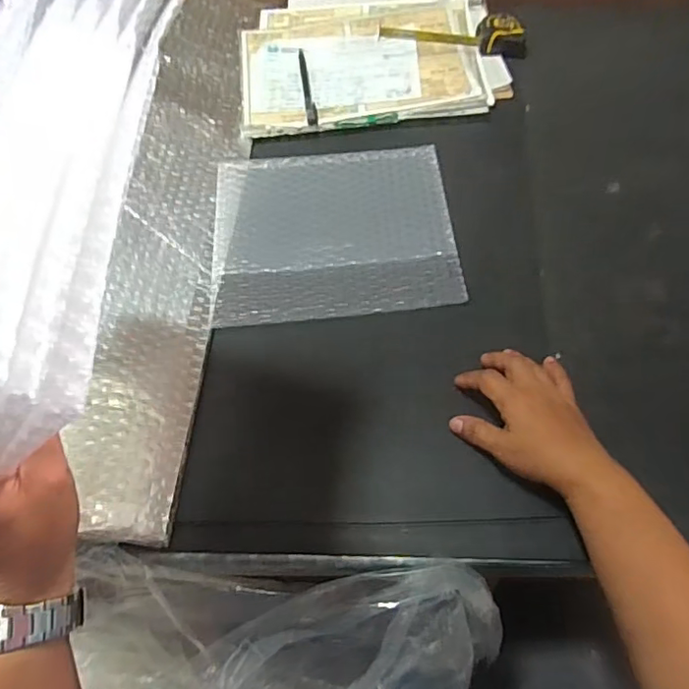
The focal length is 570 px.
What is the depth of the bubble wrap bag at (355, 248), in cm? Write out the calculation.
Edges: (213, 246), (453, 227)
Physical size across the line of sight ≈ 25.9 cm
Apparent size = √((453 - 213)² + (246 - 227)²) = 241 px
Distance from the camera = focal length × physical size / apparent size = 570 × 25.9 / 241 = 61.3 cm
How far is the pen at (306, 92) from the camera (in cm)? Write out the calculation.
Edges: (300, 49), (314, 127)
Physical size across the line of sight ≈ 10.3 cm
Apparent size = √((314 - 300)² + (127 - 49)²) = 79 px
Distance from the camera = focal length × physical size / apparent size = 570 × 10.3 / 79 = 74.3 cm
